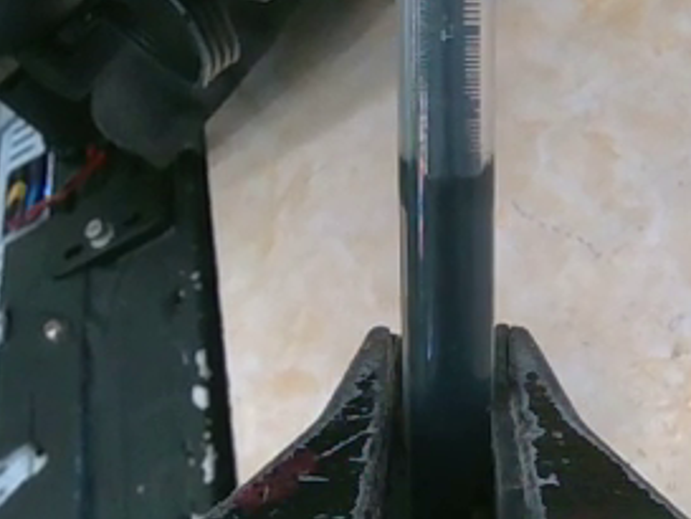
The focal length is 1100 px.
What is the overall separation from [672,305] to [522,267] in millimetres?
63

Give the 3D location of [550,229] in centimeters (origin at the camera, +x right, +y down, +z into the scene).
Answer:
(7.8, -1.2, 41.0)

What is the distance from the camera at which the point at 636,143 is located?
407mm

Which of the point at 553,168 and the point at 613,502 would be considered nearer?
the point at 613,502

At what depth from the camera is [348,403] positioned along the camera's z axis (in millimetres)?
114

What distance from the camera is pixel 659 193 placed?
0.390 meters

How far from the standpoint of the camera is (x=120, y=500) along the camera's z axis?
456 mm

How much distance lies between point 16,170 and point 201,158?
0.127 m

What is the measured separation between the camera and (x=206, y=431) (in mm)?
451

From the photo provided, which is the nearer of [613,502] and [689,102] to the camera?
[613,502]

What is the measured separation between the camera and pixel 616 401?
14.11 inches

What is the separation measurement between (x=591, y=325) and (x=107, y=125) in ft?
0.846

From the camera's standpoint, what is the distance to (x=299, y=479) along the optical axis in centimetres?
9.5

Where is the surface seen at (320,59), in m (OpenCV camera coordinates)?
(-0.011, -0.098, 0.539)

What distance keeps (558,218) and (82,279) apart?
0.796 ft

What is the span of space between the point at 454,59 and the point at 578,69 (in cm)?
35.4

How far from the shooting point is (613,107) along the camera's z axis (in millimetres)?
422

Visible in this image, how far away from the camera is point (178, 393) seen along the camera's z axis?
0.470 m

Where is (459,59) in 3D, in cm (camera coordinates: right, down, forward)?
(1.1, -1.9, 10.5)
